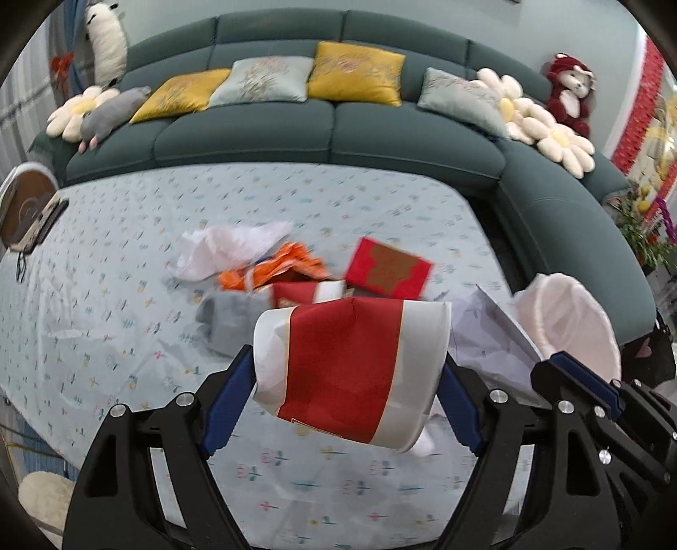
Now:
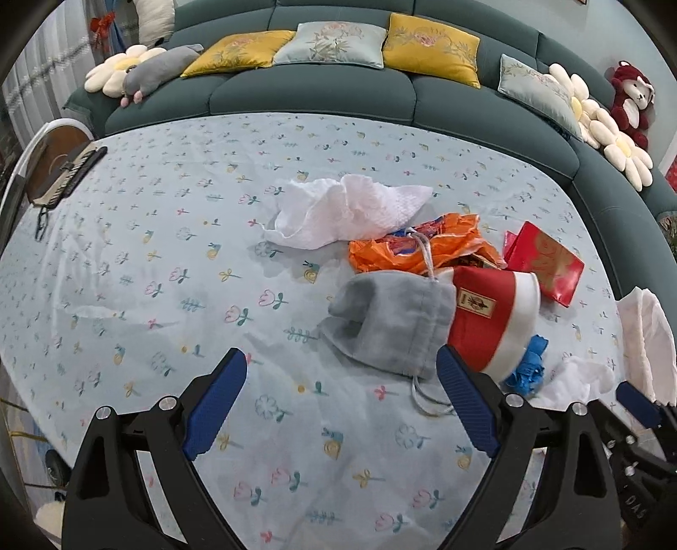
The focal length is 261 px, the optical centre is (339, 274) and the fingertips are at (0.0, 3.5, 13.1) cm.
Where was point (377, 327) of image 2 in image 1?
[220, 329]
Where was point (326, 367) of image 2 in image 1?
[202, 357]
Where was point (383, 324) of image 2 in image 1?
[223, 326]
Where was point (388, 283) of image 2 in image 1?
[222, 300]
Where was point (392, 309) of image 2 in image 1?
[226, 316]
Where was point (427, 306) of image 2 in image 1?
[246, 312]
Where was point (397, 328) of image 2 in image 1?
[232, 328]
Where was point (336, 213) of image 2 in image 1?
[211, 255]
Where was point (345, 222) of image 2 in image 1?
[217, 260]
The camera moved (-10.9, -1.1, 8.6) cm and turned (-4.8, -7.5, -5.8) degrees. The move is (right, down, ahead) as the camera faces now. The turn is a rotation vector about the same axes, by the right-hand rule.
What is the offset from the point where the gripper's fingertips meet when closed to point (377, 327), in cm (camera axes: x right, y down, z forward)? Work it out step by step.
Same point in image 1: (220, 329)
Lens distortion: too large to triangulate
Estimated depth ~ 15.4 cm
Right of the camera = (x - centre x) * depth / focal length = (377 - 339) * 15.4 / 261 = 2.2 cm
Down from the camera = (y - centre y) * depth / focal length = (327 - 274) * 15.4 / 261 = 3.1 cm
Offset = (right, down, depth) - fingertips = (2.2, 3.1, 15.4) - (0.0, 3.5, 13.1) = (2.2, -0.4, 2.3) cm
Would closing now pinch that exact spot? no
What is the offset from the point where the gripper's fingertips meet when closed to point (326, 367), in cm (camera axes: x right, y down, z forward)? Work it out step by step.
Same point in image 1: (202, 357)
Lens distortion: too large to triangulate
Estimated depth ~ 17.3 cm
Right of the camera ~ -0.9 cm
Down from the camera ~ 6.4 cm
Offset = (right, down, depth) - fingertips = (-0.9, 6.4, 17.3) - (0.0, 3.5, 13.1) = (-0.9, 2.9, 4.2) cm
Would closing now pinch that exact spot? no
